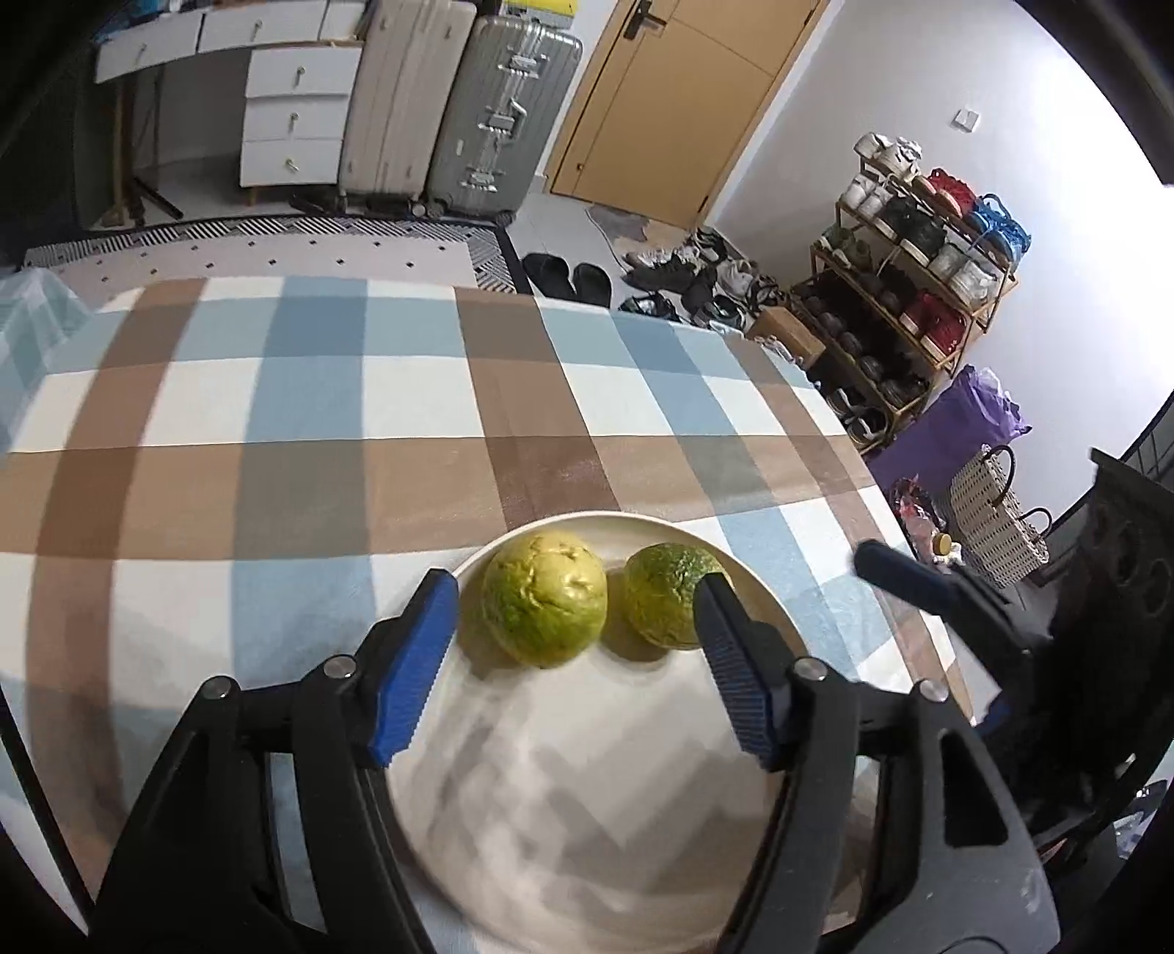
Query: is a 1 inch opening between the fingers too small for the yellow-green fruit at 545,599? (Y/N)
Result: Y
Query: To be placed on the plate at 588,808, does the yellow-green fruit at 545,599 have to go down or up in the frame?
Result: down
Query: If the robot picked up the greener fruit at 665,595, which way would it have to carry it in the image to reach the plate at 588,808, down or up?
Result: down
